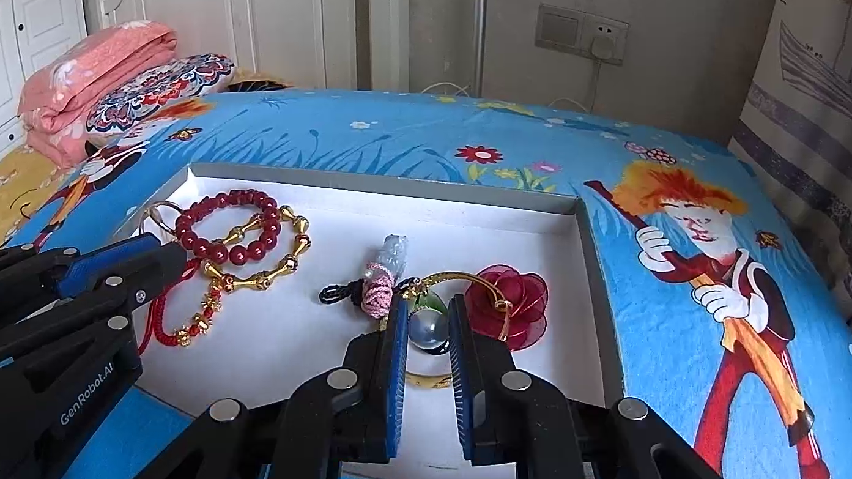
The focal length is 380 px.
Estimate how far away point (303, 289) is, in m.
0.202
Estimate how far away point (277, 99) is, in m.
0.422
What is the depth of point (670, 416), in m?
0.138
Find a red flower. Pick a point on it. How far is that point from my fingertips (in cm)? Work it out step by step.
Where the fingertips would meet: at (427, 320), depth ≈ 12.9 cm
Red flower: at (470, 152), depth ≈ 33.6 cm
Forward = object depth - fingertip depth = 33.6 - 12.9 = 20.7 cm
Right of the fingertips ≈ 4.1 cm
Down from the fingertips ≈ -9.4 cm
Straight-line distance = √(forward² + right² + down²) = √(20.7² + 4.1² + (-9.4)²) = 23.1 cm
